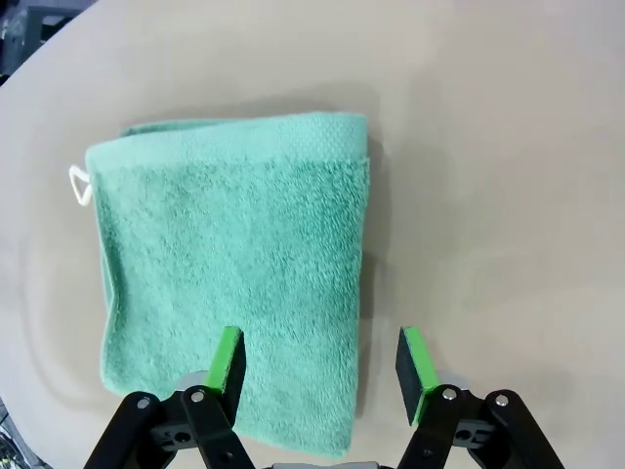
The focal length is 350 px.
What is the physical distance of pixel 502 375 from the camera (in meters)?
0.165

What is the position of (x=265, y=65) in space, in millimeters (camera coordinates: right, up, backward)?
(-25, 91, -167)

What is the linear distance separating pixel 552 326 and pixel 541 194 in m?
0.069

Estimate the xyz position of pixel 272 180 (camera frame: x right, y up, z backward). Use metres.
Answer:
(-0.018, 0.026, -0.149)

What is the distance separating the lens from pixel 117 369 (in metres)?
0.204

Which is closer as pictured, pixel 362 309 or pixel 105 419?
pixel 362 309

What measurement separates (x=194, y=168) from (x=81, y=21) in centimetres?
19.7

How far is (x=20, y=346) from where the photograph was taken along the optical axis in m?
0.350

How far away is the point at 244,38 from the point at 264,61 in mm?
19

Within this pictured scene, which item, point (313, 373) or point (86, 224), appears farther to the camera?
point (86, 224)

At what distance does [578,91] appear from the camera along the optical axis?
12.3 centimetres

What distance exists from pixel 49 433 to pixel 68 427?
127 mm

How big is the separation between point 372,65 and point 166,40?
130 millimetres

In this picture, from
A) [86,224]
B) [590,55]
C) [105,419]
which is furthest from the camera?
[105,419]

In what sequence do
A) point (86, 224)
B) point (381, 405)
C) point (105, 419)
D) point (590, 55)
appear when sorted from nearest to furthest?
1. point (590, 55)
2. point (381, 405)
3. point (86, 224)
4. point (105, 419)

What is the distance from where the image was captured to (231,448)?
7.6 cm

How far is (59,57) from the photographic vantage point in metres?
0.215

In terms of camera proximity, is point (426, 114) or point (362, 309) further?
point (362, 309)

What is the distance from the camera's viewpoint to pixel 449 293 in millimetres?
166

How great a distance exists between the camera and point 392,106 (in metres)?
0.154

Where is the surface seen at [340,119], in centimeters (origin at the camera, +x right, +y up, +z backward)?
(1.0, 4.8, -13.4)

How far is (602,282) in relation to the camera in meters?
0.138

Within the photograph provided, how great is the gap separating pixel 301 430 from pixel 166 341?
97 mm
